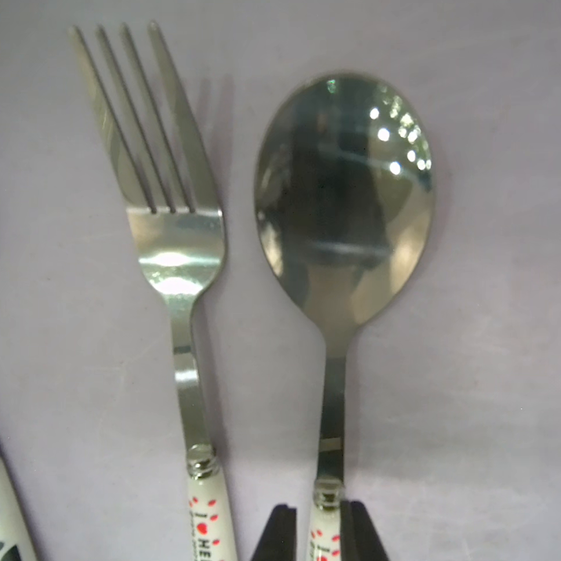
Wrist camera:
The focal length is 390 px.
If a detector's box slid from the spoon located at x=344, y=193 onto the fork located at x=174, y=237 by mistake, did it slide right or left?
left
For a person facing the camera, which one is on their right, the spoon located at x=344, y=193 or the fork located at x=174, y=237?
the fork
